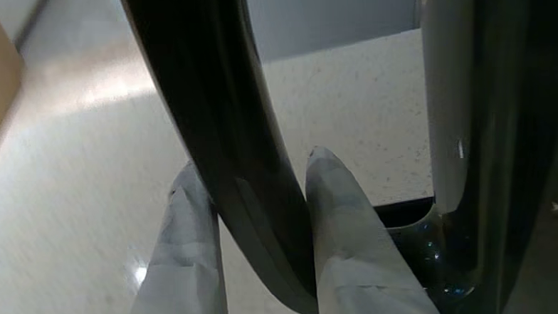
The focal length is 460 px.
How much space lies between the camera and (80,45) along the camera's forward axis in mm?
2876

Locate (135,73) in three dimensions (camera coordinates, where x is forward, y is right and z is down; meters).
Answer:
(2.436, -0.775, -0.445)

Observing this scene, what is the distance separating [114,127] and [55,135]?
6.7 cm

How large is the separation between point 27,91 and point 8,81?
0.181 metres

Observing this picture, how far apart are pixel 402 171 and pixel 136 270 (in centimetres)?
17.9

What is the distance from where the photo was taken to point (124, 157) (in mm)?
368

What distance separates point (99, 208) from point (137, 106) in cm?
12.3

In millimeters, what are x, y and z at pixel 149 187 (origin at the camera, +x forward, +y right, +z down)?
(336, -98, 23)

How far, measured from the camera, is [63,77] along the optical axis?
2622mm

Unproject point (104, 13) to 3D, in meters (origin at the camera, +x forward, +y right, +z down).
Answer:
(3.180, -1.226, -1.006)

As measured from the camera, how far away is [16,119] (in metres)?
2.349

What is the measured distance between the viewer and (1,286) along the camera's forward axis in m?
0.293

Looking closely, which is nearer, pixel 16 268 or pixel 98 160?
pixel 16 268

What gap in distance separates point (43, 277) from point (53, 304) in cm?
2.7

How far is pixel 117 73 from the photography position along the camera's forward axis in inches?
98.11

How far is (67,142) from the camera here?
405 millimetres

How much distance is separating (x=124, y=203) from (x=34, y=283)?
0.271ft

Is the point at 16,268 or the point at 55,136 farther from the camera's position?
the point at 55,136

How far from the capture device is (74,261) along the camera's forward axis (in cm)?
29.8

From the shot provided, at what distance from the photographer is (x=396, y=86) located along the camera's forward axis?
363mm
